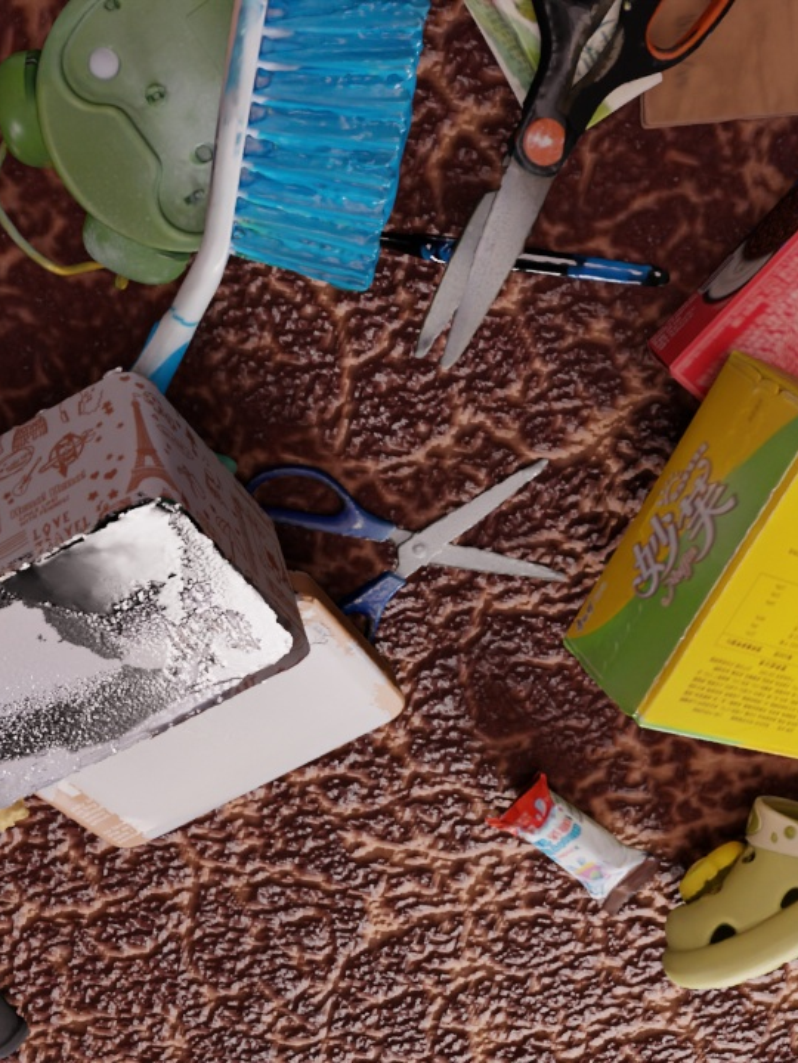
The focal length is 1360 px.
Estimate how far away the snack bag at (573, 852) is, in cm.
74.1
